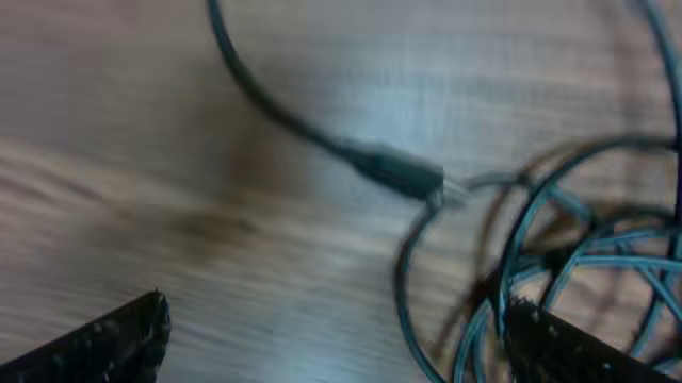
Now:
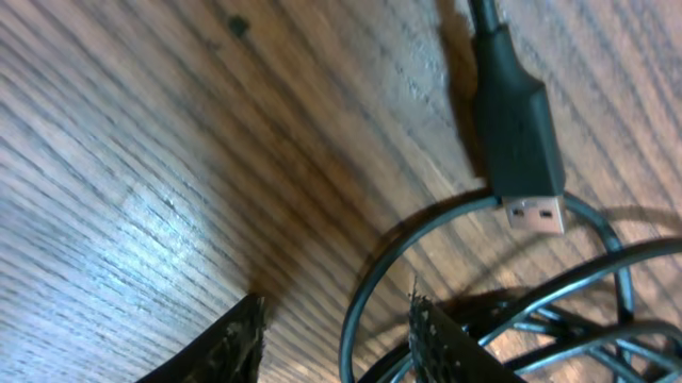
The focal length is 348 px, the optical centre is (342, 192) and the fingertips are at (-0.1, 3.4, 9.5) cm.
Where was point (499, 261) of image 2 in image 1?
[480, 243]
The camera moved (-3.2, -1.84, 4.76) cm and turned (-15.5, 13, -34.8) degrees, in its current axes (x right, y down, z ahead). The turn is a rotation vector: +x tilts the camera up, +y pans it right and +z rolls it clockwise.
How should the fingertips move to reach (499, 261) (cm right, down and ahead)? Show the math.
In image 1: (480, 243)
Lens distortion: small
Corrected for the turn = (480, 243) rotated by (15.5, -13, 34.8) degrees = (374, 195)
Parallax in x = 374 - 499 = -125 px
Pixels from centre = 374 - 342 = 32 px
Depth = (focal length × move right - pixels from centre × move ahead) / parallax = (348 × (-3.2) - 32 × 4.76) / (-125) = (-1113.6 - 152.32) / (-125) = -1265.92 / (-125) = 10.1 cm
Right of the camera = (x - centre x) × depth / focal length = (499 - 342) × 10.1 / 348 = 4.6 cm
Down from the camera = (y - centre y) × depth / focal length = (261 - 192) × 10.1 / 348 = 2.0 cm
From the fingertips = (right, down, depth) - fingertips = (4.6, 2.0, 10.1) - (-0.1, 3.4, 9.5) = (4.7, -1.4, 0.6) cm
Is that point where the fingertips would close? maybe
